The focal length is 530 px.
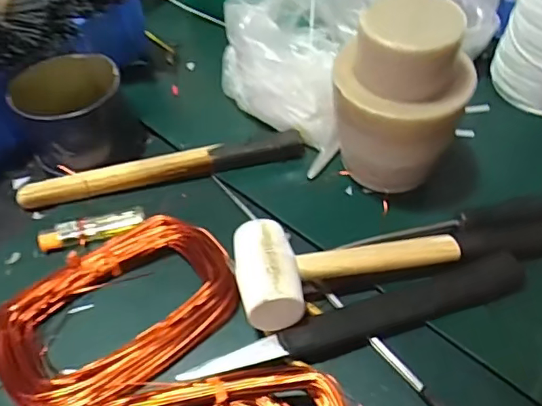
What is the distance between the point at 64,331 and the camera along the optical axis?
0.410 meters

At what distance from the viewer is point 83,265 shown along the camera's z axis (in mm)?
421

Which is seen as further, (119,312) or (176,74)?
(176,74)

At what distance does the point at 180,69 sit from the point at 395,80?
299 mm

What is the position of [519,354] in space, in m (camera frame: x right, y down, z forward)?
(0.184, 0.113, 0.378)

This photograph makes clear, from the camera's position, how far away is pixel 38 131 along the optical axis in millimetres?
521

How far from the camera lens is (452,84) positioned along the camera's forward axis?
403 millimetres

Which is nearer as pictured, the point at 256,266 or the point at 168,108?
the point at 256,266

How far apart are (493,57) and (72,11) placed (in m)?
0.438

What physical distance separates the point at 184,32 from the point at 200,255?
15.61 inches

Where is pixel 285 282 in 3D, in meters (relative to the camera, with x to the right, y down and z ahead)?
(0.011, 0.055, 0.365)

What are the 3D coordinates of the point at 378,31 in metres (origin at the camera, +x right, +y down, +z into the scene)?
(0.079, -0.126, 0.388)

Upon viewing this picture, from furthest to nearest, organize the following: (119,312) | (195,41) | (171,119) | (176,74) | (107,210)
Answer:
(195,41) > (176,74) > (171,119) > (107,210) > (119,312)

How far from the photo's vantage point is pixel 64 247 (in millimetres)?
455

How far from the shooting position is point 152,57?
2.100ft

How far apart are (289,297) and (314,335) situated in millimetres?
40

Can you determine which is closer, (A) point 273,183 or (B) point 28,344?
(B) point 28,344

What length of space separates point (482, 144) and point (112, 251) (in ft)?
1.358

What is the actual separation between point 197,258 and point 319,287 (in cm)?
10.1

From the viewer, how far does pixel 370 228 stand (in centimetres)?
46.4

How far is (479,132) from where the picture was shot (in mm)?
593

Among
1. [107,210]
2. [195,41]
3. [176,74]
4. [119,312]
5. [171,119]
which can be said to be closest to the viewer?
[119,312]

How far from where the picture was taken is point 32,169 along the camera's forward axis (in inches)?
20.80
